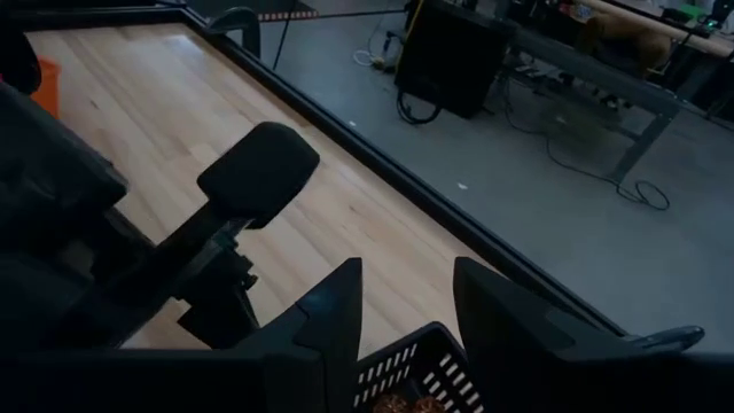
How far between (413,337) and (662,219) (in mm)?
2478

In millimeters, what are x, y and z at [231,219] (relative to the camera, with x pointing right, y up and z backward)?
(-51, -4, -136)

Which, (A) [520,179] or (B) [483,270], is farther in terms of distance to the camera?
(A) [520,179]

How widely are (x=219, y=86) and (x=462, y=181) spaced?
5.197 feet

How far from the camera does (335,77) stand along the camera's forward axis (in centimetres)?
251.4

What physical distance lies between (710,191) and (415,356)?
3.213 m

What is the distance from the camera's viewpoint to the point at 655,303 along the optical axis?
1.590 metres

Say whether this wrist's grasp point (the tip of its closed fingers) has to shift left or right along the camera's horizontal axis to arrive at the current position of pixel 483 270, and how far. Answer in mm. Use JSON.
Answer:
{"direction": "right", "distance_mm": 18}

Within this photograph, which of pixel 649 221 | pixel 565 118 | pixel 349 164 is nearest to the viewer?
pixel 349 164

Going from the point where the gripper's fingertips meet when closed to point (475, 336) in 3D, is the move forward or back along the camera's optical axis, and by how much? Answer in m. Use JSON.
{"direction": "back", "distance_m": 0.021}

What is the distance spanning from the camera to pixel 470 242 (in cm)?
38.2

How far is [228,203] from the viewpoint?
0.125 m

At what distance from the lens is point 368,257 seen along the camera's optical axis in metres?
0.345

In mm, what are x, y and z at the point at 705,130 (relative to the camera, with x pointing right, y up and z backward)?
(3080, 720, -3403)

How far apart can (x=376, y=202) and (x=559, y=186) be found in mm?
2016

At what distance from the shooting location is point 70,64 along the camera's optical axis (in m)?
0.467

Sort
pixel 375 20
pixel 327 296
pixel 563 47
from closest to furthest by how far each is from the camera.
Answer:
pixel 327 296 < pixel 563 47 < pixel 375 20

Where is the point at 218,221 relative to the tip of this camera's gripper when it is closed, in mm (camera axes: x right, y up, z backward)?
(-68, 13, -31)

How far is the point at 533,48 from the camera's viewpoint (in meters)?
2.285

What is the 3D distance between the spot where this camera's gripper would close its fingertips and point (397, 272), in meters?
0.234

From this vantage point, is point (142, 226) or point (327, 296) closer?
point (327, 296)

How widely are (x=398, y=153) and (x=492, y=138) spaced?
0.729 meters

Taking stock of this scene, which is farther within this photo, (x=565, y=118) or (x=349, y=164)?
(x=565, y=118)

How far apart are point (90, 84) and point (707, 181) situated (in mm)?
3460

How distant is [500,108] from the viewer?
2.730m

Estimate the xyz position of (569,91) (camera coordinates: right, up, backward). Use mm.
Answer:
(1455, 859, -2721)

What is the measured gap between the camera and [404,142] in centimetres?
209.8
